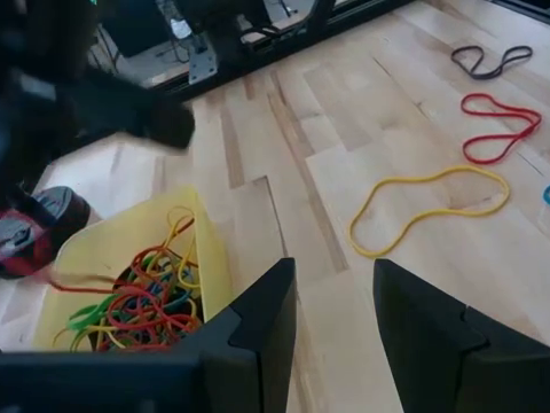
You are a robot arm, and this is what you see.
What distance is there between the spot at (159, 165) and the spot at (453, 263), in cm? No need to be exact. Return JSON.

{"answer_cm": 39}

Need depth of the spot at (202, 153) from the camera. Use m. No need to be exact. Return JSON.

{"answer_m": 0.48}

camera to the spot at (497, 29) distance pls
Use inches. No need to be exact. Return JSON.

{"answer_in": 17}

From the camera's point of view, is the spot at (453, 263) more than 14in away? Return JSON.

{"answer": false}

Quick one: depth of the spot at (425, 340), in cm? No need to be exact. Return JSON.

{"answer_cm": 7}

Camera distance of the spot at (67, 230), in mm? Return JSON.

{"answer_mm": 449}

